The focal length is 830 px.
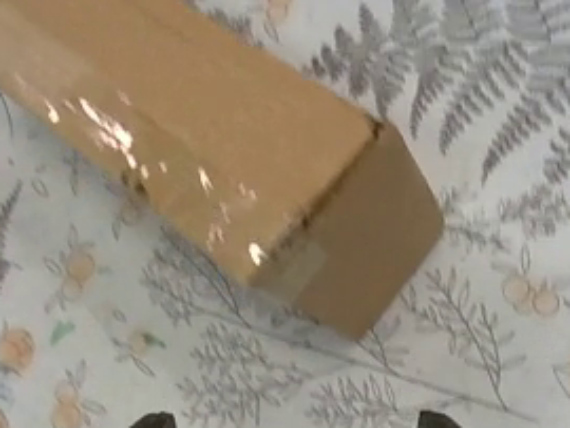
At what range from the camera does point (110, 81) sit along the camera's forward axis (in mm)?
230

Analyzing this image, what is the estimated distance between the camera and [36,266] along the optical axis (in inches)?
13.38

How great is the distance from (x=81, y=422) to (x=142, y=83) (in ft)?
0.487

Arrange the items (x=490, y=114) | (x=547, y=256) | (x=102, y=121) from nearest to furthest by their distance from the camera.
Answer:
1. (x=102, y=121)
2. (x=547, y=256)
3. (x=490, y=114)

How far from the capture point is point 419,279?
0.284 meters

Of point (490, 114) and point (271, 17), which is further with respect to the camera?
point (271, 17)

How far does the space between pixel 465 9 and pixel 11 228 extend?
7.87 inches

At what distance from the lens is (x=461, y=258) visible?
281mm

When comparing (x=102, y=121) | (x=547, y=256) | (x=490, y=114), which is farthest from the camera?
(x=490, y=114)

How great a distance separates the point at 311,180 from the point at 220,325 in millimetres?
116

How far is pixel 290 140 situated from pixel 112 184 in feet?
0.482

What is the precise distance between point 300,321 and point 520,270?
0.078 metres

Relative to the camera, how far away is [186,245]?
319 millimetres

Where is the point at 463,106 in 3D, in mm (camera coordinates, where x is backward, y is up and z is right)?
(-296, 37, 63)

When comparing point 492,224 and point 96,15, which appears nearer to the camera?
point 96,15

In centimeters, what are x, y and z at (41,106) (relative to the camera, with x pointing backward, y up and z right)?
(-23.5, 2.9, -6.7)

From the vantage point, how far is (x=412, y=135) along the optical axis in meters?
0.299

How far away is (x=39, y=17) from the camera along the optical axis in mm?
245

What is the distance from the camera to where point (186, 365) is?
11.98 inches

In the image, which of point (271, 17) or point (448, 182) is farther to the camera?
point (271, 17)

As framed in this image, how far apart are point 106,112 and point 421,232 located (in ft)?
0.342

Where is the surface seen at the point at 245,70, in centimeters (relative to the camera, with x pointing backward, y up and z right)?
(-22.0, 3.6, -1.0)

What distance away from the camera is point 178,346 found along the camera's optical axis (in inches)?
12.11
